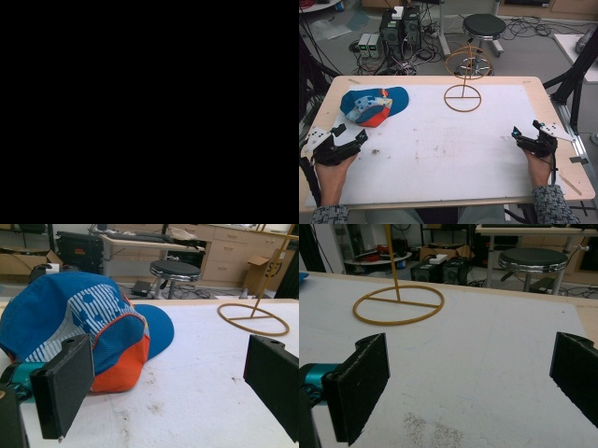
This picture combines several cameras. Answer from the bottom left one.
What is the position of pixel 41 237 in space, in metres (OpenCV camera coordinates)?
(-1.329, -1.216, 2.464)

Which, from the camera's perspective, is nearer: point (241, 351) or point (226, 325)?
point (241, 351)

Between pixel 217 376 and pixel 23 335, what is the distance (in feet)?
0.773

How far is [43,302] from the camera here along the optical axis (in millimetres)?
202

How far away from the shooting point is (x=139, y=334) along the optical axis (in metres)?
0.239

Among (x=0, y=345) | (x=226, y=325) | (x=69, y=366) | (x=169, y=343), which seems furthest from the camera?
(x=226, y=325)

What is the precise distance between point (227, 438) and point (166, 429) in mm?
60

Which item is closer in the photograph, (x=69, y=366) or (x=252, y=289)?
(x=69, y=366)

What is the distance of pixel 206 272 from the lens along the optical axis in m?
2.919

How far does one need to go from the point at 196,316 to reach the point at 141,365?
0.233 m

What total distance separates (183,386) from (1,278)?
2.479m

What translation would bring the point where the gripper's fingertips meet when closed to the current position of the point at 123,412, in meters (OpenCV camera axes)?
(-0.037, 0.072, 0.095)

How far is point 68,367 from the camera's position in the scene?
0.073 metres

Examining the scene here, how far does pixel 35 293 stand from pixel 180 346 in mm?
215

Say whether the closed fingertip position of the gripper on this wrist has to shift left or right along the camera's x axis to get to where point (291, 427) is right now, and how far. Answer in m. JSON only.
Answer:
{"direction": "right", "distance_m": 0.041}

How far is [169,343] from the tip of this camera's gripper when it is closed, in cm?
21.3

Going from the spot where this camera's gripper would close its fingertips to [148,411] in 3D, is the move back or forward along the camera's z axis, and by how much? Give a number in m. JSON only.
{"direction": "forward", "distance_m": 0.100}

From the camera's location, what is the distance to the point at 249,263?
112.93 inches

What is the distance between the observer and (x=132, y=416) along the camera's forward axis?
204 millimetres

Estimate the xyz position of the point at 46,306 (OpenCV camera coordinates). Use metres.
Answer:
(-0.104, -0.030, 0.202)

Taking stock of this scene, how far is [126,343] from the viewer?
0.224 m

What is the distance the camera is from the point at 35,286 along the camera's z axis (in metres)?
0.203

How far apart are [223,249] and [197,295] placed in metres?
0.828

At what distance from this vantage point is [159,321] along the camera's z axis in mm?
349

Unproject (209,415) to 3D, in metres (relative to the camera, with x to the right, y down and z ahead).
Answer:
(0.065, 0.086, 0.217)

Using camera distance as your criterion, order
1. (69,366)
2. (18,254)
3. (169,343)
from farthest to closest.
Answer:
(18,254) > (169,343) > (69,366)

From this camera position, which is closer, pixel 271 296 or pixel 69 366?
pixel 69 366
